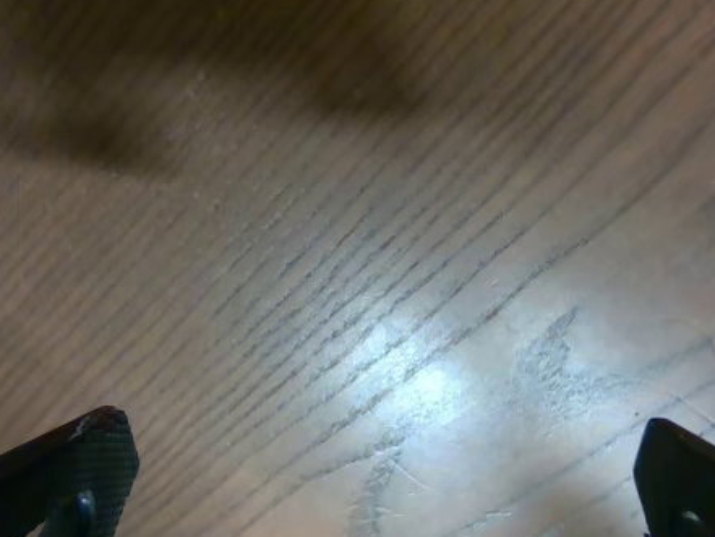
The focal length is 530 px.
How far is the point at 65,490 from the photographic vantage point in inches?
3.12

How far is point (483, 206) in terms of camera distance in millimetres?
150

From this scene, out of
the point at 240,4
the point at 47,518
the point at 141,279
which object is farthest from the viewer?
the point at 141,279

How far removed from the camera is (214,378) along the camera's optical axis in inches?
6.62

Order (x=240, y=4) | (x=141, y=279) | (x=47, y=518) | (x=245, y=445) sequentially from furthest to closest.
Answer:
1. (x=245, y=445)
2. (x=141, y=279)
3. (x=240, y=4)
4. (x=47, y=518)

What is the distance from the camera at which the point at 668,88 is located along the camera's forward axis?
0.455 feet

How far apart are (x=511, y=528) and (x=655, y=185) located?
133 mm

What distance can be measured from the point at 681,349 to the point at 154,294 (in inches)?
6.62

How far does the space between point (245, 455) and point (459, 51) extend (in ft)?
0.47

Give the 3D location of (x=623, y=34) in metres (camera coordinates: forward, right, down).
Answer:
(0.134, 0.070, -0.061)

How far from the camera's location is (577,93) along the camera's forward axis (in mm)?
139

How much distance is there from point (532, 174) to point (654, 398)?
0.304ft

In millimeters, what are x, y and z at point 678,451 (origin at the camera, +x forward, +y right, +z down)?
(80, 51, 29)

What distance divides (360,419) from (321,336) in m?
0.03

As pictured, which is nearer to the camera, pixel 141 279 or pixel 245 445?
pixel 141 279

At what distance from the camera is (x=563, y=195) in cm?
14.9

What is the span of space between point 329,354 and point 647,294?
102mm

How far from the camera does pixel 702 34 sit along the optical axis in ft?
0.44

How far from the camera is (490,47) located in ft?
0.44

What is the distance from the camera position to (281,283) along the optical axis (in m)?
0.16

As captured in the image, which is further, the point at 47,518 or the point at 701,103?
the point at 701,103

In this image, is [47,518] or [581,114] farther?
[581,114]

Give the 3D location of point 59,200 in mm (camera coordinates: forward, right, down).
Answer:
(146, -82, -19)
